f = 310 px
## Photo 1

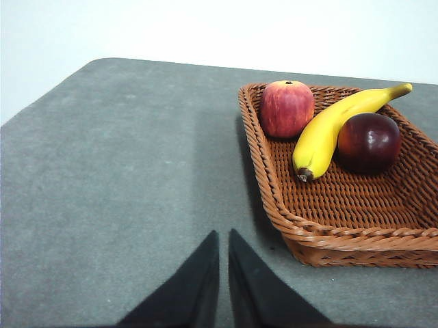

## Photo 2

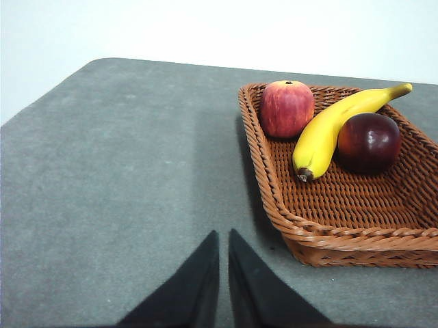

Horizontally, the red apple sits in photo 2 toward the right.
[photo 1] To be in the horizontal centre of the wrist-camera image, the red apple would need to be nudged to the left.
